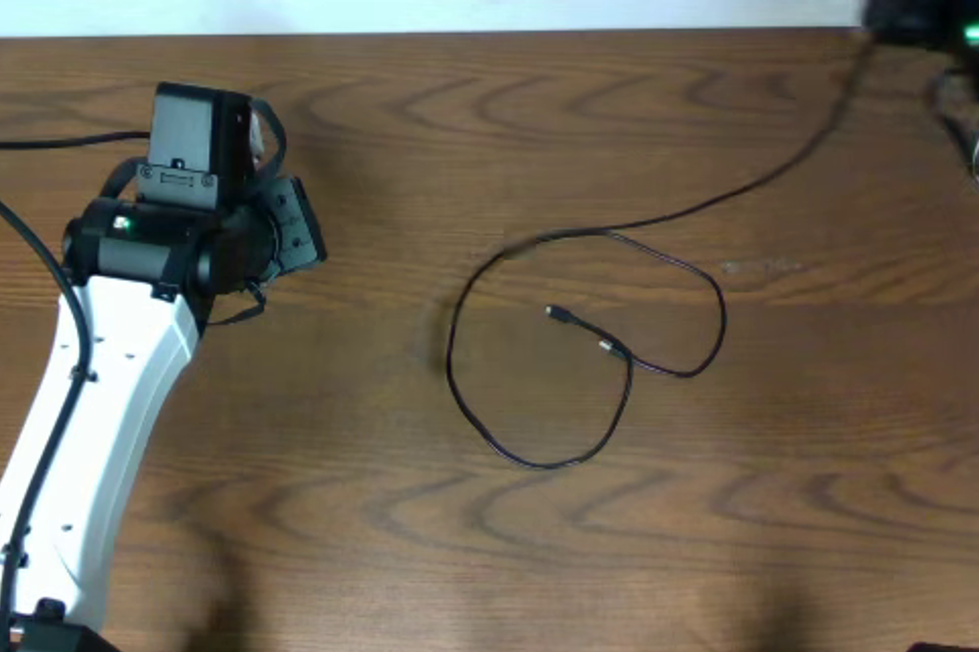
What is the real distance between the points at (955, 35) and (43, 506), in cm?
51.8
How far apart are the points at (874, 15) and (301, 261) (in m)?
0.392
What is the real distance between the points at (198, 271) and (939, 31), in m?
0.425
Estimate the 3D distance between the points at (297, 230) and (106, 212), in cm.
18.2
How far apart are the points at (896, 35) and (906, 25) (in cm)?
0.7
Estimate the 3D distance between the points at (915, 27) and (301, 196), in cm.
39.6
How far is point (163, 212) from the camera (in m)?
0.518
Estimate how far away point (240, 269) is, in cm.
62.2
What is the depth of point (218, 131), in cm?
56.3
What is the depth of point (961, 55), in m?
0.484
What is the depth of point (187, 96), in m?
0.547
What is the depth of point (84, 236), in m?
0.507
